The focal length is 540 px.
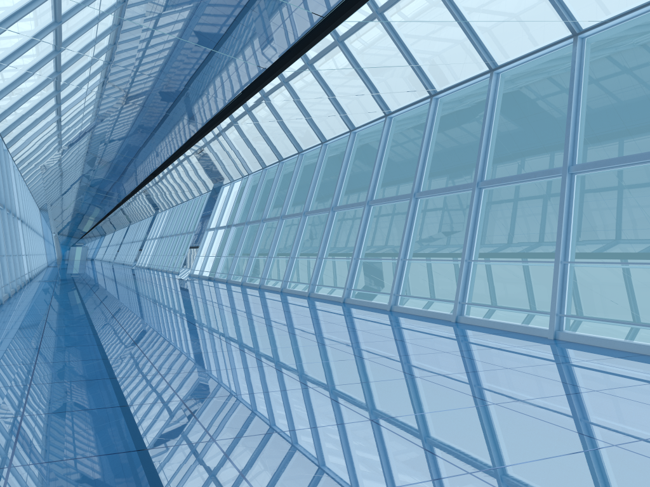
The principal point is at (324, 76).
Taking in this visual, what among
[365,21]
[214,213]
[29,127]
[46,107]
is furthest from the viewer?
[214,213]

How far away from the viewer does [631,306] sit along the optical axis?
1911 inches

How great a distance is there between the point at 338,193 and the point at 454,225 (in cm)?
3117

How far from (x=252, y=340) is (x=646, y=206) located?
5633 cm

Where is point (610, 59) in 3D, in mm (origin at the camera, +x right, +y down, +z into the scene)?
(29692, -1762, 55926)

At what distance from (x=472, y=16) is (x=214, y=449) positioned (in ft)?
17.8

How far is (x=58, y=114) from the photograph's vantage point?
1271cm

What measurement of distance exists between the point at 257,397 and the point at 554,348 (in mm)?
3939

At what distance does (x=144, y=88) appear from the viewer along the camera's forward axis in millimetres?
9699

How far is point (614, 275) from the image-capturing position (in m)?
49.1

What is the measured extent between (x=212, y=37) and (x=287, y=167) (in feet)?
109

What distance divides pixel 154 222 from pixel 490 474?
4117cm

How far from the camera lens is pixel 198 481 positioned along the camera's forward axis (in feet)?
8.12

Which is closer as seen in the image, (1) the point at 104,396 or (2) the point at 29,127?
(1) the point at 104,396

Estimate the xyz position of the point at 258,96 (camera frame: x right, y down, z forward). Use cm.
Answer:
(-115, 35, 923)

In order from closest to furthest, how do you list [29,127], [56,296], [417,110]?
[56,296], [29,127], [417,110]

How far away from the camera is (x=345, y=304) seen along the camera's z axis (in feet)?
37.9

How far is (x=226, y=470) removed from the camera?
2600mm

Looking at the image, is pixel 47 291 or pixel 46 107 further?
pixel 47 291

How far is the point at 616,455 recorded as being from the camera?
9.32 feet

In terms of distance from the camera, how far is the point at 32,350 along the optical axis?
18.9ft

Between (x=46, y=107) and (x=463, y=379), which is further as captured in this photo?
(x=46, y=107)

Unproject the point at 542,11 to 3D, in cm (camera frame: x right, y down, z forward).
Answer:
(290, -86, 716)
